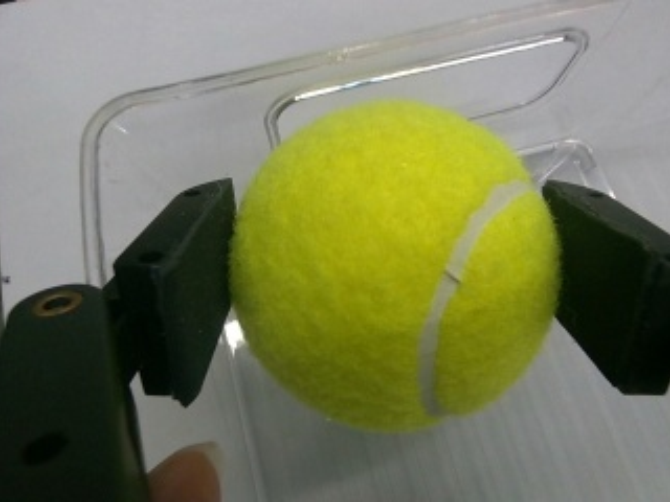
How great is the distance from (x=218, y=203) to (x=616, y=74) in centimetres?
17.1

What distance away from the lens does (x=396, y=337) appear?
0.078 meters

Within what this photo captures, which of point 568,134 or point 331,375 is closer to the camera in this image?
point 331,375

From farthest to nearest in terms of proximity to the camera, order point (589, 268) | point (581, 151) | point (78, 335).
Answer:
point (581, 151), point (589, 268), point (78, 335)

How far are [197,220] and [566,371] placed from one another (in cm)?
12.0

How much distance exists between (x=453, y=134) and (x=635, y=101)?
0.443 feet

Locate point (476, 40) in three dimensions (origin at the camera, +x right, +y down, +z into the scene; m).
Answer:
(0.058, -0.086, 0.182)

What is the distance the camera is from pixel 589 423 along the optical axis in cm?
13.5

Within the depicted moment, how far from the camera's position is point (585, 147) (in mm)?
166

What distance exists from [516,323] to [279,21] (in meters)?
0.172

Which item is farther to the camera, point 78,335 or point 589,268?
point 589,268

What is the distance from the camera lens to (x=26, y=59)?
0.633ft

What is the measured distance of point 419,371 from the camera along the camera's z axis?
0.081m

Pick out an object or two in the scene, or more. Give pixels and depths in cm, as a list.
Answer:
- yellow tennis ball [390, 260]: 7.7 cm

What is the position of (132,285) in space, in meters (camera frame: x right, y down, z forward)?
(-0.033, 0.006, 0.075)

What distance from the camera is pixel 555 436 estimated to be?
13.3cm

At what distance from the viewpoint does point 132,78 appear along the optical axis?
191 mm

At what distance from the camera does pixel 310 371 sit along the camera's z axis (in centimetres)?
8.6
